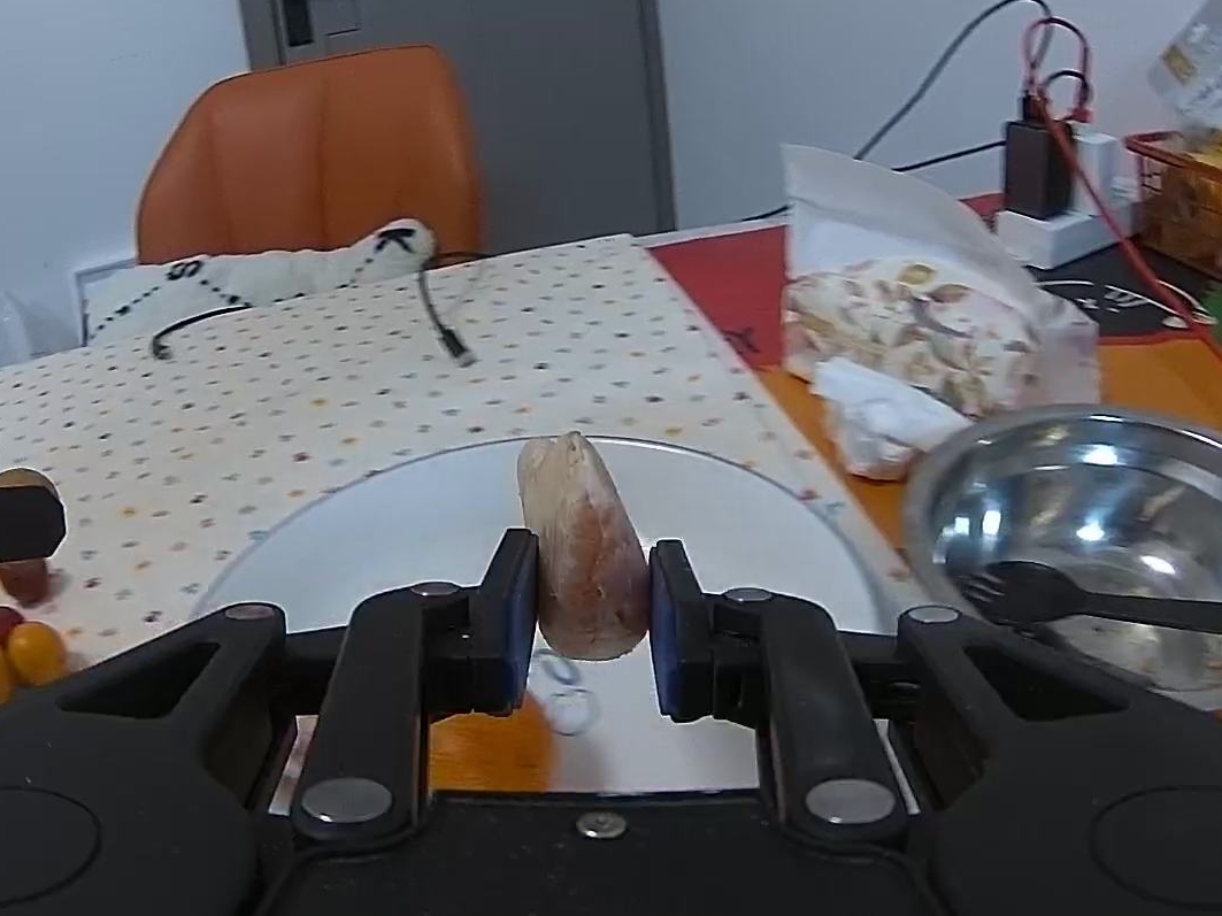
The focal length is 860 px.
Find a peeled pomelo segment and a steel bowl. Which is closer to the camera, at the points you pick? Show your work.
Peeled pomelo segment: at (585, 556), depth: about 12.1 cm
Steel bowl: at (1117, 510), depth: about 25.2 cm
Compare the depths: 12.1 < 25.2
Closer to the camera: peeled pomelo segment
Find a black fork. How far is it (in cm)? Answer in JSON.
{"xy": [1106, 597], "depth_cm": 23.3}
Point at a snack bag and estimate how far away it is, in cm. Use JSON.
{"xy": [911, 303], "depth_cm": 36.0}
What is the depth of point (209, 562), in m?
0.329
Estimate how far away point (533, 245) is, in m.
1.925
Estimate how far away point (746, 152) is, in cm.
153.1
